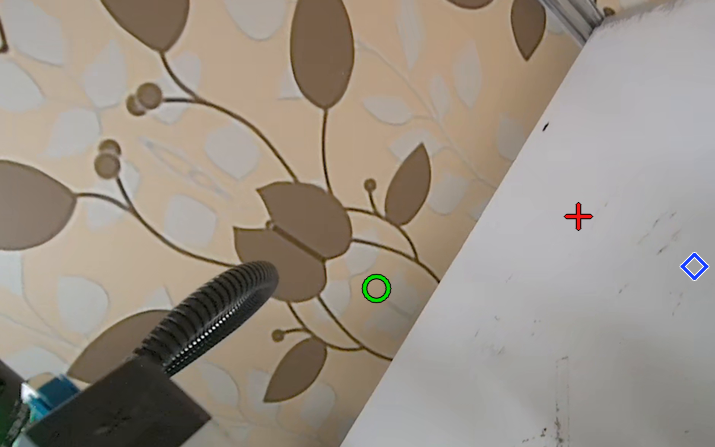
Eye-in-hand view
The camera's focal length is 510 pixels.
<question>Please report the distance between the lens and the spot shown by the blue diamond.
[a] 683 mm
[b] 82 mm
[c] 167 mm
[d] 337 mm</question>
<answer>[d]</answer>
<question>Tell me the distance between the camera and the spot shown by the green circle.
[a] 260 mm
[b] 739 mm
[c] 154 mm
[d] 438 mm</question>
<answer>[b]</answer>
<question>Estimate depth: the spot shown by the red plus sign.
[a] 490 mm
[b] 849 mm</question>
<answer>[a]</answer>
